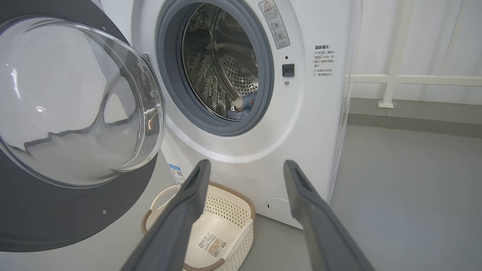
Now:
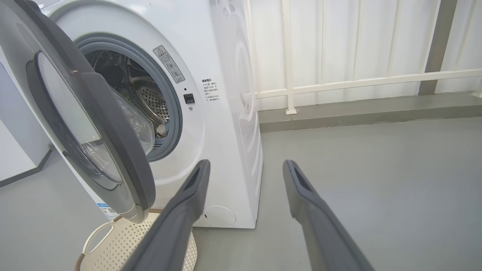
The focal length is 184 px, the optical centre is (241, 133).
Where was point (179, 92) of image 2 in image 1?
[278, 61]
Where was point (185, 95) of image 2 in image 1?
[284, 66]
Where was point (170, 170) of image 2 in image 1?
[243, 149]
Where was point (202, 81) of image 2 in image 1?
[315, 48]
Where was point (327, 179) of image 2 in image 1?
[424, 199]
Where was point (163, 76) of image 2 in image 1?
[262, 39]
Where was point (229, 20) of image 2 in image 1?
out of view
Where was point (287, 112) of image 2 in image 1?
[380, 104]
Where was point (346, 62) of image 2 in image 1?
[481, 51]
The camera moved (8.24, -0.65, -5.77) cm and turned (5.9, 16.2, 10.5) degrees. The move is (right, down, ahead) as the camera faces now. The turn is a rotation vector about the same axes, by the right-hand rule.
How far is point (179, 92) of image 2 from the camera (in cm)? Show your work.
Same point in image 1: (278, 61)
Lens distortion: small
Corrected for the turn = (278, 61) rotated by (-5.9, -16.2, -10.5) degrees = (214, 82)
Shift in x = 214 - 179 = 35 px
Pixels from centre = 214 - 241 = -27 px
Depth = (focal length * move right - pixels from centre * move ahead) / shift = (184 * 8.24 - (-27) * (-5.77)) / 35 = (1516.16 - 155.79) / 35 = 1360.37 / 35 = 38.9 cm
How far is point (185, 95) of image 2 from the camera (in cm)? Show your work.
Same point in image 1: (284, 66)
Lens distortion: small
Corrected for the turn = (284, 66) rotated by (-5.9, -16.2, -10.5) degrees = (220, 86)
Shift in x = 220 - 185 = 35 px
Pixels from centre = 220 - 241 = -21 px
Depth = (focal length * move right - pixels from centre * move ahead) / shift = (184 * 8.24 - (-21) * (-5.77)) / 35 = (1516.16 - 121.17) / 35 = 1394.99 / 35 = 39.9 cm
